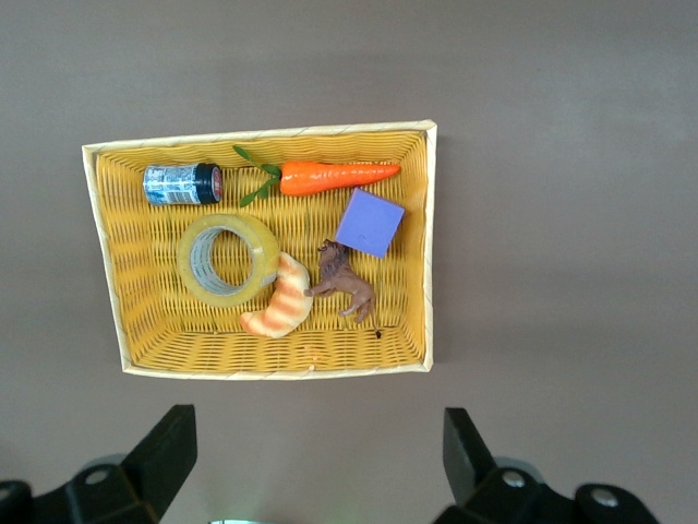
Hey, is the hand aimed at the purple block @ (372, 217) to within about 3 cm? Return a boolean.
false

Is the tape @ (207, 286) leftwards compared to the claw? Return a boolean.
true

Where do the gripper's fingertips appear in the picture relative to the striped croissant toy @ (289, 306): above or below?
below

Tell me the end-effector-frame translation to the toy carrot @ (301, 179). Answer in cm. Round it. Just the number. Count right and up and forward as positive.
[-4, 12, 34]

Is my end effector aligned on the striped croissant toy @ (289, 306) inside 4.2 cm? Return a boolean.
false

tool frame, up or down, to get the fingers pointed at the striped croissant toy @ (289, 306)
down

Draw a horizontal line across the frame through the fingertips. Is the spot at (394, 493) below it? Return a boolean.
true

